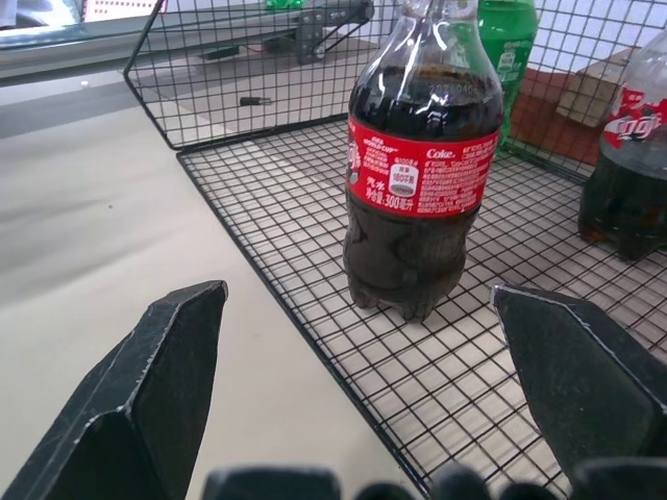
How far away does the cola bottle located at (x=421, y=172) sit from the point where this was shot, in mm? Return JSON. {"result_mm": 161}
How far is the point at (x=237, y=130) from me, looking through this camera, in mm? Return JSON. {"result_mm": 405}
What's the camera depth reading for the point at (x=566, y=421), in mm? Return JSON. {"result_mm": 75}
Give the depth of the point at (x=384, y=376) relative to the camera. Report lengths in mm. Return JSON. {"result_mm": 190}
